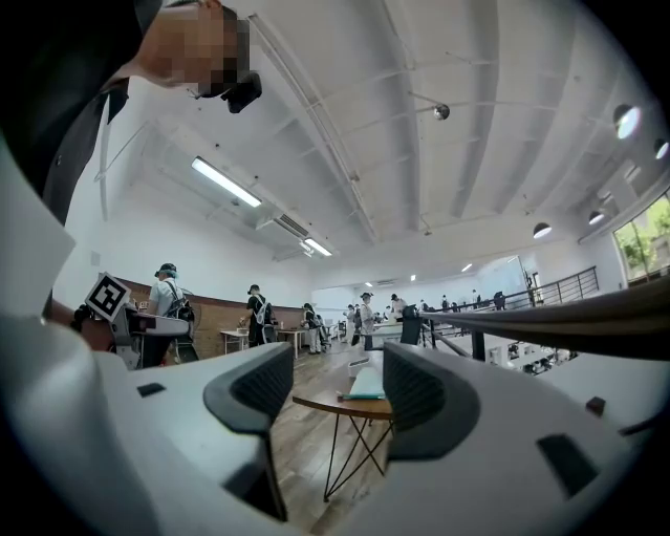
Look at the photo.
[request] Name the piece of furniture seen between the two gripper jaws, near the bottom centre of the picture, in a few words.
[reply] A small wooden-topped table
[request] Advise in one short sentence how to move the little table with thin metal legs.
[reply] Clear the items off its top first, then lift it by the edges and keep it level.
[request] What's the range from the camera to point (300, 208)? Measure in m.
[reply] 3.33
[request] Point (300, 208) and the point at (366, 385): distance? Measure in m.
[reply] 3.43
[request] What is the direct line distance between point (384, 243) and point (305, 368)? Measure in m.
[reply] 4.10
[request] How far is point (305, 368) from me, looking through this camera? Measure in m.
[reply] 2.92
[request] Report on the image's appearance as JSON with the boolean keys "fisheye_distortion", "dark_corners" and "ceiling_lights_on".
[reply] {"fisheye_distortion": true, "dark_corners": true, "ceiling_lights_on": true}
